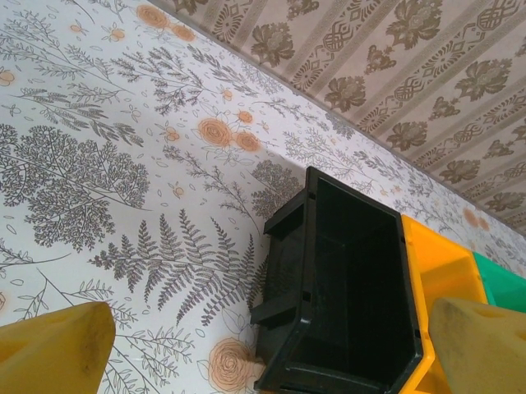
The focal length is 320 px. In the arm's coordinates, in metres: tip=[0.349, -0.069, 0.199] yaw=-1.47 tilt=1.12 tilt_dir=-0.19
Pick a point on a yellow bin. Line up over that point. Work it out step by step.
Yellow bin: pixel (442, 267)
Going straight down, the gripper lands at: (138, 369)
Error right in the picture ≈ 0.292 m
Error up in the picture ≈ 0.109 m
Picture right, in the arm's axes = (cos(yaw), sin(yaw)) = (cos(-1.47), sin(-1.47)) = (0.101, -0.995)
Picture up, in the arm's axes = (-sin(yaw), cos(yaw)) = (0.995, 0.101)
Move = error right × picture right + error up × picture up = 0.292 × (0.101, -0.995) + 0.109 × (0.995, 0.101) = (0.138, -0.280) m
Target = tip + move = (0.349, -0.069) + (0.138, -0.280) = (0.487, -0.349) m
Distance to move = √(0.138² + (-0.280)²) = 0.312 m
Lined up already (within 0.02 m)? 0.312 ≥ 0.02, so no
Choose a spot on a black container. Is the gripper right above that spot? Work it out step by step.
Black container: pixel (337, 313)
Going straight down, the gripper lands at: (138, 369)
Error right in the picture ≈ 0.182 m
Error up in the picture ≈ 0.058 m
Picture right, in the arm's axes = (cos(yaw), sin(yaw)) = (cos(-1.47), sin(-1.47)) = (0.101, -0.995)
Picture up, in the arm's axes = (-sin(yaw), cos(yaw)) = (0.995, 0.101)
Move = error right × picture right + error up × picture up = 0.182 × (0.101, -0.995) + 0.058 × (0.995, 0.101) = (0.076, -0.175) m
Target = tip + move = (0.349, -0.069) + (0.076, -0.175) = (0.425, -0.244) m
Distance to move = √(0.076² + (-0.175)²) = 0.191 m
Lined up (within 0.02 m)? 0.191 ≥ 0.02, so no
